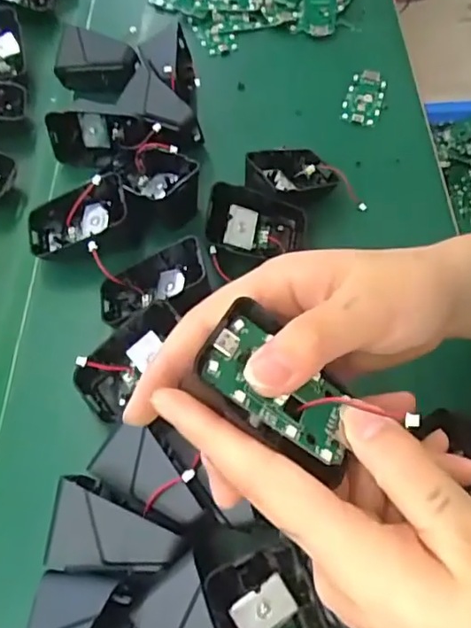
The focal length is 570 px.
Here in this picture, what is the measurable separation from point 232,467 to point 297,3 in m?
0.491

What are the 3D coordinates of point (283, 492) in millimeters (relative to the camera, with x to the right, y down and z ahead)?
(16, 57, 184)

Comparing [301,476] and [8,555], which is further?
[8,555]

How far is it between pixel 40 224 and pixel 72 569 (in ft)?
0.723

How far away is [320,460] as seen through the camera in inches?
7.89

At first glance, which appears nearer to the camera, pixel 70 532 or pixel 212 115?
pixel 70 532

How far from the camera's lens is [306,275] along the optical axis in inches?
9.03

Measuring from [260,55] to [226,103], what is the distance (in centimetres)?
6.0

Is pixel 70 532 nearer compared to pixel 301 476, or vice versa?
pixel 301 476

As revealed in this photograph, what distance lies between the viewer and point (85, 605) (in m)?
0.255

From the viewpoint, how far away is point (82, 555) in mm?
274

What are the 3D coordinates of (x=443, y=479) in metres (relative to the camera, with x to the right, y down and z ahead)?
(0.068, 0.054, 0.184)

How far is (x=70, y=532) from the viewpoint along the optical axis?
0.275 metres

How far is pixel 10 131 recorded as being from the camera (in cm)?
46.4

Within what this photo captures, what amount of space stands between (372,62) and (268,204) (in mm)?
214

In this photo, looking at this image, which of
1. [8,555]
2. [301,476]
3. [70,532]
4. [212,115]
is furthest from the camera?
[212,115]

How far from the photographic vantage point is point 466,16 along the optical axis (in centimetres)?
171.6

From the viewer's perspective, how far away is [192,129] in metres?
0.415

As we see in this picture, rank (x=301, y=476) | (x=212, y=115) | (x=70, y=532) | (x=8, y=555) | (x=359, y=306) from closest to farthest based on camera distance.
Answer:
1. (x=301, y=476)
2. (x=359, y=306)
3. (x=70, y=532)
4. (x=8, y=555)
5. (x=212, y=115)

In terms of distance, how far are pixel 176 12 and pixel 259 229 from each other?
0.885 feet

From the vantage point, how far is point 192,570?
25.9 cm

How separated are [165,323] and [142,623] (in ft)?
0.486

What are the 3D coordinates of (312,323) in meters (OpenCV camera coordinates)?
(0.028, 0.003, 0.203)
